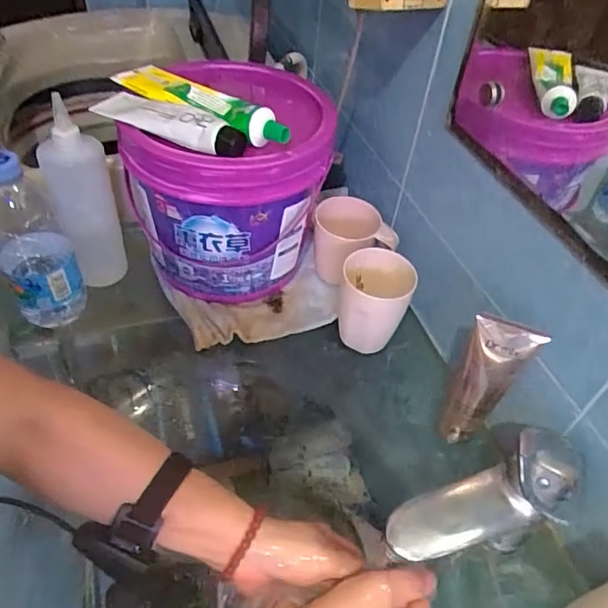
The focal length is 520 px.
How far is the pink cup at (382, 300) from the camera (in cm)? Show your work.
Opposite edges: (375, 247), (375, 353)
Physical size ≈ 11.7 cm
Size in pixels = 353 - 247 = 106 px
Distance from the camera = focal length * physical size / size in pixels = 520 * 11.7 / 106 = 57.4 cm
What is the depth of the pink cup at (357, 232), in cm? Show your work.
Opposite edges: (339, 196), (339, 285)
Physical size ≈ 11.0 cm
Size in pixels = 285 - 196 = 89 px
Distance from the camera = focal length * physical size / size in pixels = 520 * 11.0 / 89 = 64.3 cm
